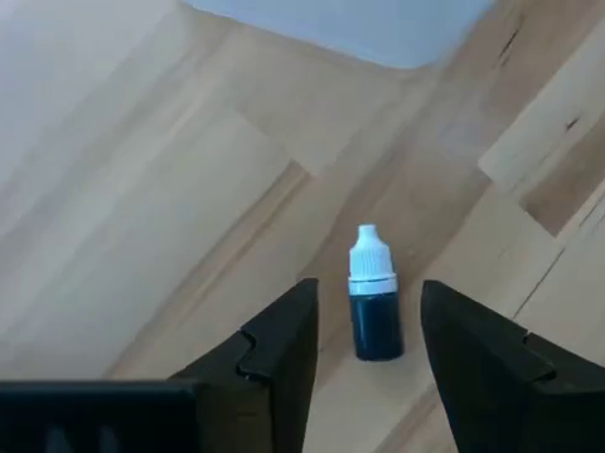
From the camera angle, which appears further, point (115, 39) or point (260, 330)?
point (115, 39)

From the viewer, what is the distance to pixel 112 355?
162 millimetres

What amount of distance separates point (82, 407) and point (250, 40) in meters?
0.163

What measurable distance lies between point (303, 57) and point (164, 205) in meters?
0.083

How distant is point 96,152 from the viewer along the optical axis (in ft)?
0.549

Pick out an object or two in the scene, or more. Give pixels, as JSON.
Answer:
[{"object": "white cap", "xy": [371, 261]}]

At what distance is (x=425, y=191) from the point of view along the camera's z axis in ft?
0.552

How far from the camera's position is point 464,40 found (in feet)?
0.565

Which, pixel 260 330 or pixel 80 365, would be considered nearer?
pixel 260 330

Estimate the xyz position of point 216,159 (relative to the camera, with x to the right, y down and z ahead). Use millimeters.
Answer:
(-34, -27, 168)

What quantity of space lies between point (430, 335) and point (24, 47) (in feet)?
0.605

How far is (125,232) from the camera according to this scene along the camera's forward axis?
0.543ft

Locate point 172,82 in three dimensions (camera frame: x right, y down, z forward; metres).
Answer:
(-0.052, -0.058, 0.169)

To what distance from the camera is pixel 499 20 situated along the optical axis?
0.173 m

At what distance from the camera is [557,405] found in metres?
0.050

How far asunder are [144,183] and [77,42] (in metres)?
0.062

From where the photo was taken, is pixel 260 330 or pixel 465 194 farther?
pixel 465 194

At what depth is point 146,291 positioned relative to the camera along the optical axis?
0.164m
